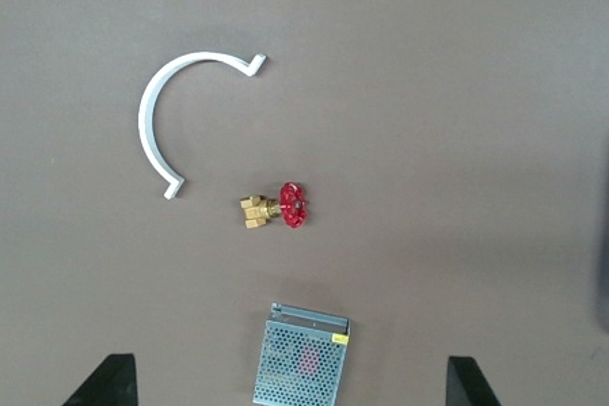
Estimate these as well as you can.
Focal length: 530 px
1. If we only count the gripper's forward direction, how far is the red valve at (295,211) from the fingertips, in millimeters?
428 mm along the approach axis.
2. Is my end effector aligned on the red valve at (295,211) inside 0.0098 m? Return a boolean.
false
